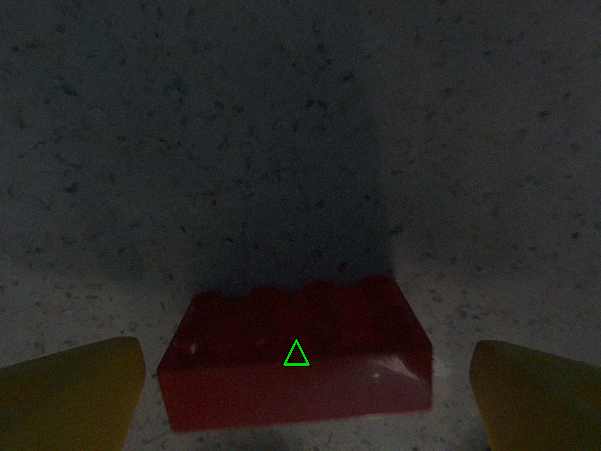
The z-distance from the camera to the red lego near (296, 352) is 0.084 m.
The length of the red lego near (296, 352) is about 0.062 m.
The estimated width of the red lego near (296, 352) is 0.035 m.
